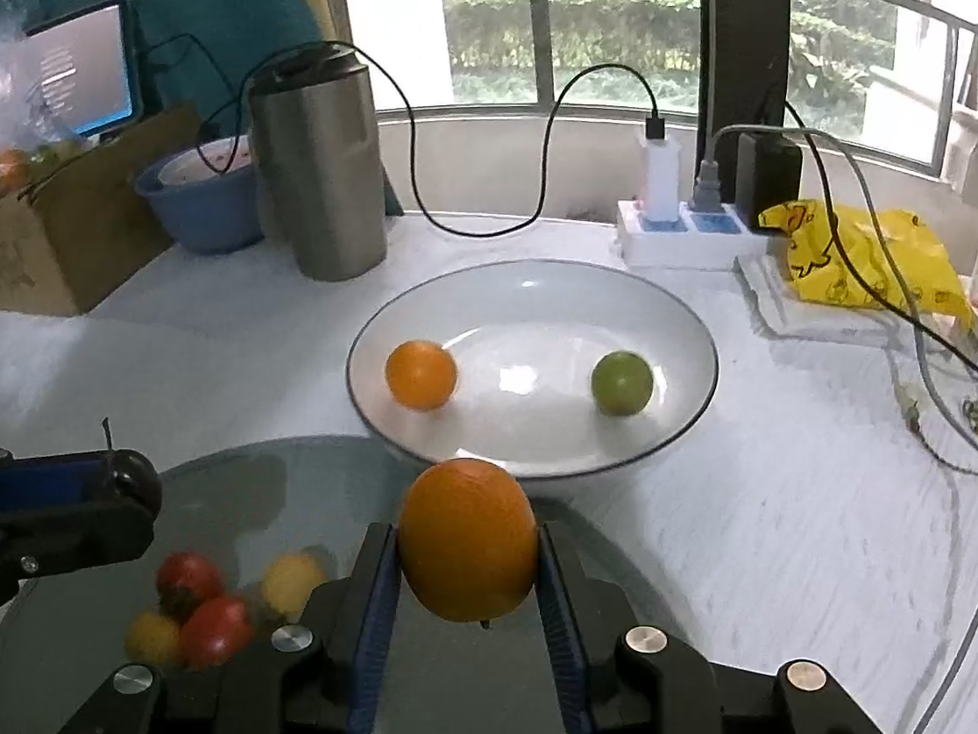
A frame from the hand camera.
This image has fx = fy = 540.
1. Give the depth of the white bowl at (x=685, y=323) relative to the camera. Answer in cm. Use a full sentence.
The estimated depth of the white bowl at (x=685, y=323) from the camera is 26.1 cm.
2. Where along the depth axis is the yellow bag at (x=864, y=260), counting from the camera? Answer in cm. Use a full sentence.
Along the camera's viewing axis, the yellow bag at (x=864, y=260) is 24.2 cm out.
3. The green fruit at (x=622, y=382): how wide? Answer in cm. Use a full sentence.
Side to side, the width of the green fruit at (x=622, y=382) is about 2.9 cm.
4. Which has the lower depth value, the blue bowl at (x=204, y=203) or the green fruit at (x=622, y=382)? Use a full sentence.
Of the two, the blue bowl at (x=204, y=203) and the green fruit at (x=622, y=382), the one nearest the camera is the green fruit.
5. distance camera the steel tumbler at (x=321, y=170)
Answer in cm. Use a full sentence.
From where the picture was taken, the steel tumbler at (x=321, y=170) is about 33.3 cm away.
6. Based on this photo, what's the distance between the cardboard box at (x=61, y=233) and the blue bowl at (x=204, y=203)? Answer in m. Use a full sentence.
The 3D distance between the cardboard box at (x=61, y=233) and the blue bowl at (x=204, y=203) comes to 0.137 m.
